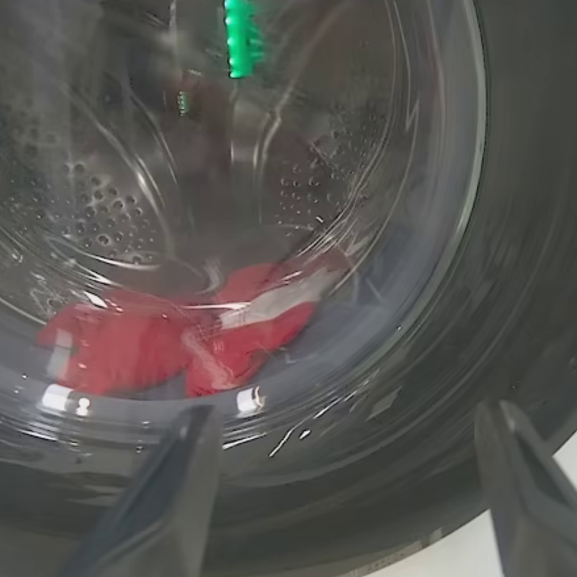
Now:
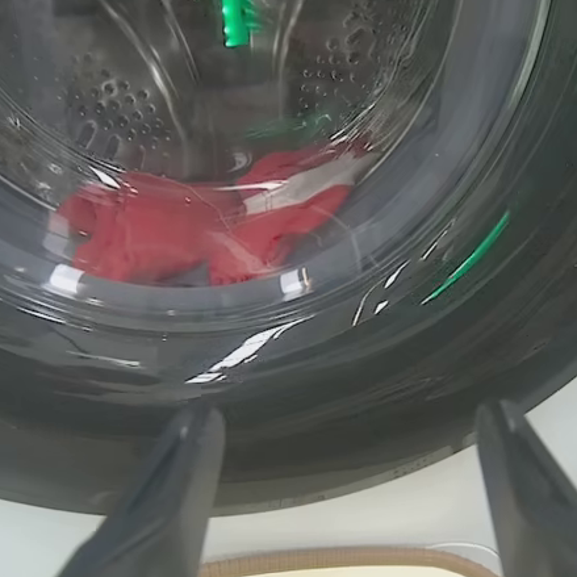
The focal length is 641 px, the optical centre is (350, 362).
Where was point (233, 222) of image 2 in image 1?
[210, 338]
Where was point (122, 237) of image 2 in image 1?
[106, 352]
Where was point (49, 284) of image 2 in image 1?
[41, 403]
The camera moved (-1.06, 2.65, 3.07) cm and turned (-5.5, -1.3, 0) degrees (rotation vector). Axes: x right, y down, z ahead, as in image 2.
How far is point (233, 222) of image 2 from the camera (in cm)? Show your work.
Match in image 1: (210, 338)
Lens distortion: small
Without the rotation = (210, 338) rotated by (5.5, 1.3, 0) degrees = (224, 276)
Disparity in y = 276 − 222 = 54 px
Pixels from centre = 276 − 362 = -86 px
Depth = (focal length × move down − pixels from centre × move ahead) ÷ disparity = (641 × 2.65 − (-86) × 3.07) ÷ 54 = (1698.65 − (-264.02)) ÷ 54 = 1962.67 ÷ 54 = 36.3 cm
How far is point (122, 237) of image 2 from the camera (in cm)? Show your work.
Match in image 1: (106, 352)
Lens distortion: small
Without the rotation = (106, 352) rotated by (5.5, 1.3, 0) degrees = (121, 291)
Disparity in y = 291 − 237 = 54 px
Pixels from centre = 291 − 362 = -71 px
Depth = (focal length × move down − pixels from centre × move ahead) ÷ disparity = (641 × 2.65 − (-71) × 3.07) ÷ 54 = (1698.65 − (-217.97)) ÷ 54 = 1916.62 ÷ 54 = 35.5 cm
